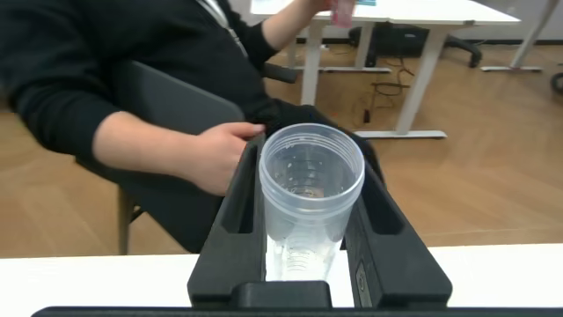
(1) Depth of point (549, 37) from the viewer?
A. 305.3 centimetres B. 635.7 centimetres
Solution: A
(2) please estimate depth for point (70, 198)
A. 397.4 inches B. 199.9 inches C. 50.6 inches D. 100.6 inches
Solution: C
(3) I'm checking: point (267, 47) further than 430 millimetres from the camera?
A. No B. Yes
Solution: B
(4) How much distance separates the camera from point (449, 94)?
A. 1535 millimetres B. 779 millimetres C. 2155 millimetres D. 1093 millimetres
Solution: C
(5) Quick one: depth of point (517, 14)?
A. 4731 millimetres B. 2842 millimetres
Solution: B
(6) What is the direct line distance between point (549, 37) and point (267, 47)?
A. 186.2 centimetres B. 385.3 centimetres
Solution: B
